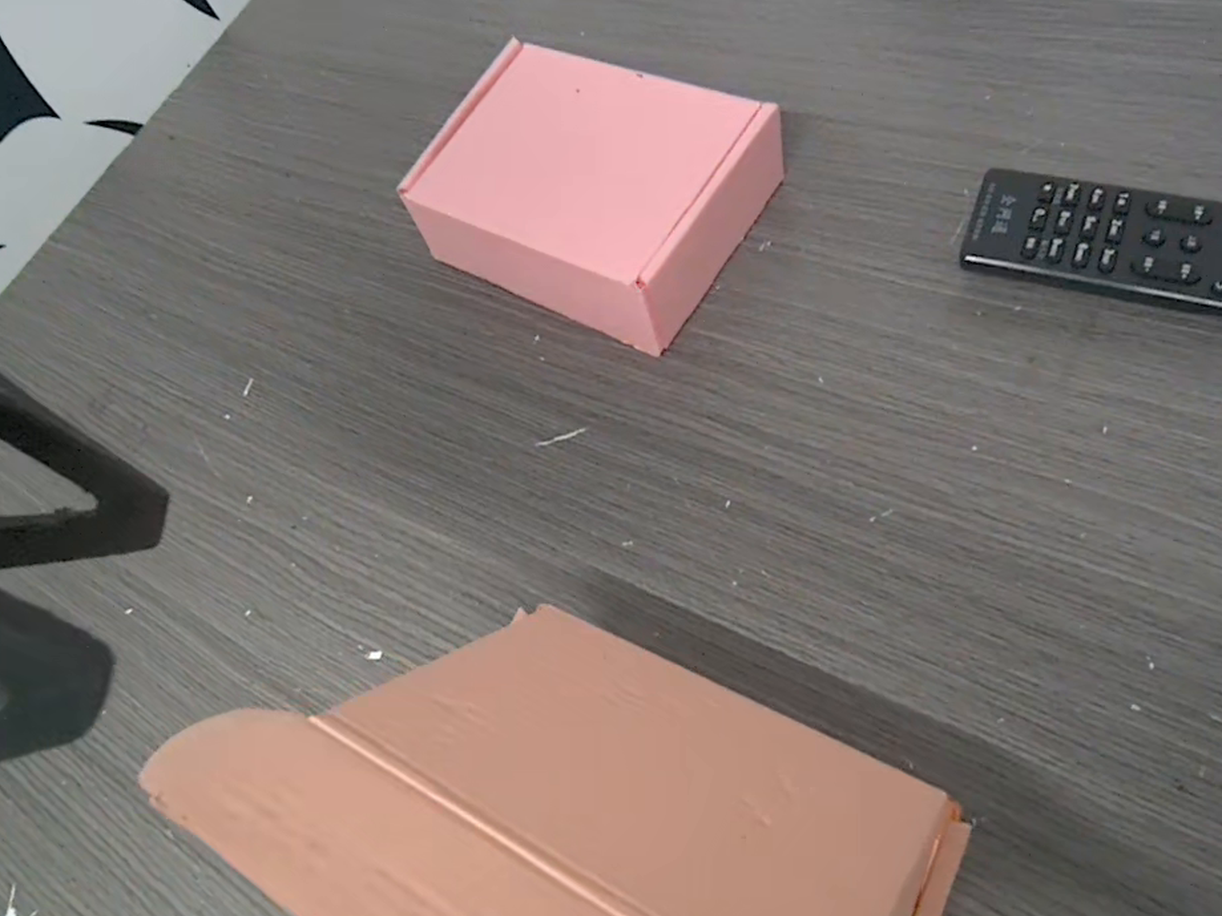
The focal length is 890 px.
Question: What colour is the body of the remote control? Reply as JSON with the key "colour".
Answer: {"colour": "black"}

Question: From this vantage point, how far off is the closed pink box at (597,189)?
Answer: The closed pink box at (597,189) lies at roughly 394 mm from the camera.

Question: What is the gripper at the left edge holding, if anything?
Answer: Nothing

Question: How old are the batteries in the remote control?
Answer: The photo can't show how old the remote's batteries are.

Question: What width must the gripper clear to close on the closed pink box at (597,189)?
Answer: The span of the closed pink box at (597,189) from edge to edge is 112 mm.

